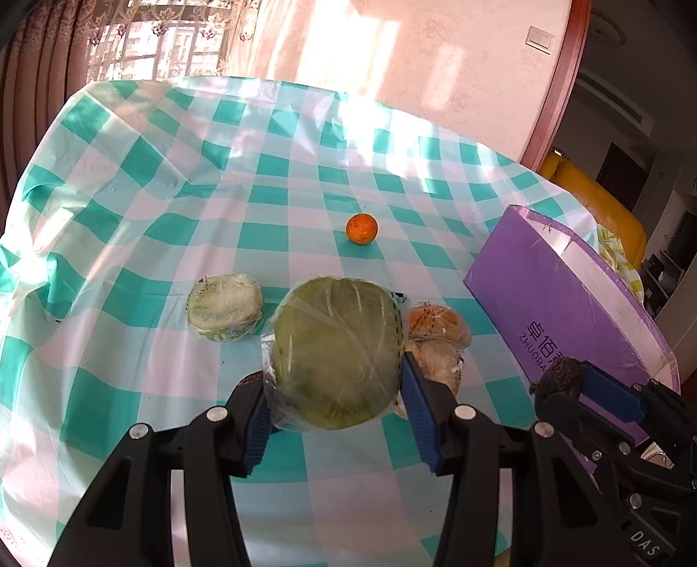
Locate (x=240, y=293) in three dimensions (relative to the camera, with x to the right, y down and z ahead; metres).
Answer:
(-0.076, 0.007, 0.188)

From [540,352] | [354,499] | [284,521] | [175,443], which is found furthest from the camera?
[540,352]

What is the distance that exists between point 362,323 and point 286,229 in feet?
0.825

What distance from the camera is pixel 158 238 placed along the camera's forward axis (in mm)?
248

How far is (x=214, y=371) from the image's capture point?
17.4 centimetres

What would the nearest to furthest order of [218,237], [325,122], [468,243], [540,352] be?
[540,352], [218,237], [468,243], [325,122]

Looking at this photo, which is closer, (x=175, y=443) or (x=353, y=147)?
(x=175, y=443)

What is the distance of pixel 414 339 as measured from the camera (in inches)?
7.78

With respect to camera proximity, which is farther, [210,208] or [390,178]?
[390,178]

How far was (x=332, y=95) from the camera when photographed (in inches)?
19.02

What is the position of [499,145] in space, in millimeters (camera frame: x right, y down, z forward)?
(491, -448, 731)

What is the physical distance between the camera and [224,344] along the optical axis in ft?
0.630

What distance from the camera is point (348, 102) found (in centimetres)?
49.9

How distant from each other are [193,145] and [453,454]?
0.502 meters

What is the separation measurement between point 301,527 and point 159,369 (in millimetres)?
141

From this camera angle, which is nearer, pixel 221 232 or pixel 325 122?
pixel 221 232

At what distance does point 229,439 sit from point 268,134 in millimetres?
539

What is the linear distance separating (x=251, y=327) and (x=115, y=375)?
11.3cm

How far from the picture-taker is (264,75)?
2.866ft

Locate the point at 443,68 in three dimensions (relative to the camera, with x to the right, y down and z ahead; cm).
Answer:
(33.0, -74.4, 71.3)

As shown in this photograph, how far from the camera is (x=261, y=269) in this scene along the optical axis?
0.264 m

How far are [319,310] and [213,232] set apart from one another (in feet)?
0.805

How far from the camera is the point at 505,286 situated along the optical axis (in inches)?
10.89
